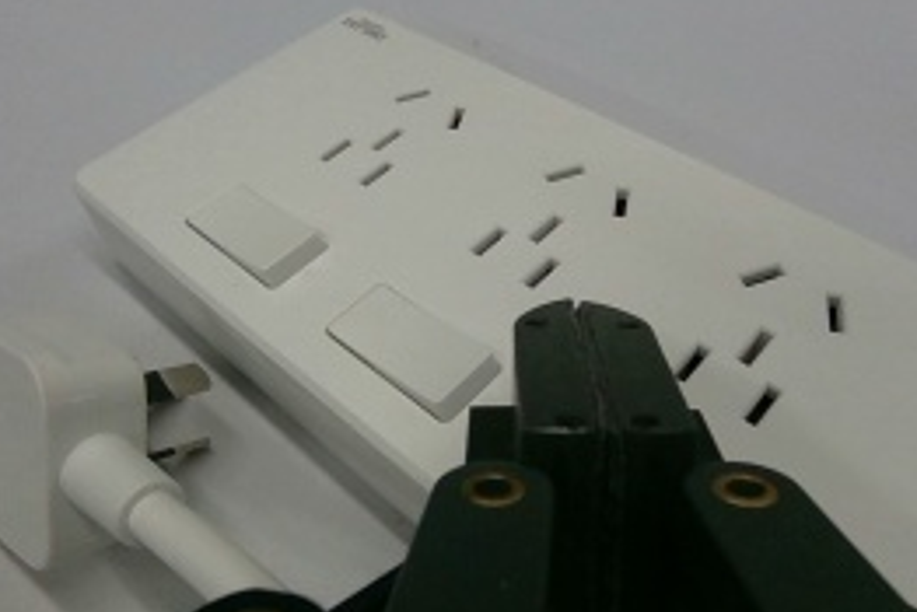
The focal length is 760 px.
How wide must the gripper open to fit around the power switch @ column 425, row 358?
1.4 centimetres
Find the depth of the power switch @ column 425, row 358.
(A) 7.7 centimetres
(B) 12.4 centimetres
(B) 12.4 centimetres
